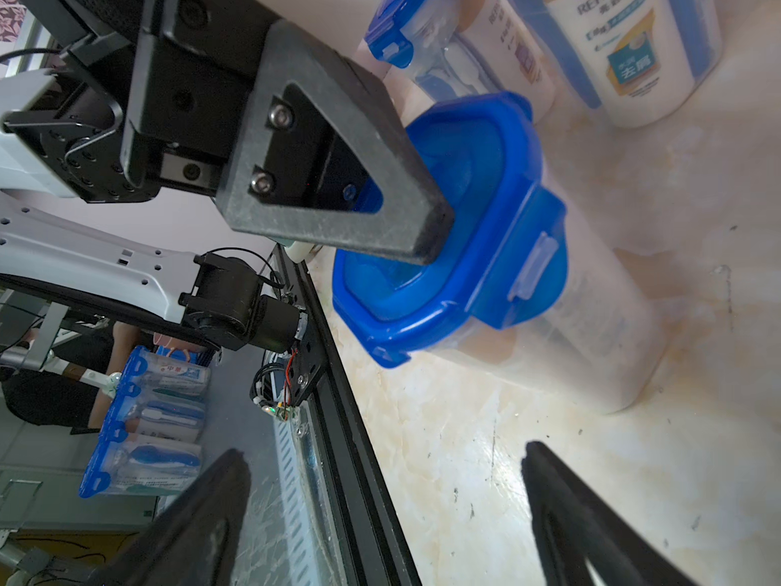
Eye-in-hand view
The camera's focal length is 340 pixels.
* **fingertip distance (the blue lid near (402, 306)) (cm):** 4.2
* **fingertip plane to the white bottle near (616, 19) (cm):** 13.9
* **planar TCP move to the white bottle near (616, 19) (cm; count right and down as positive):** [11.3, -11.8]
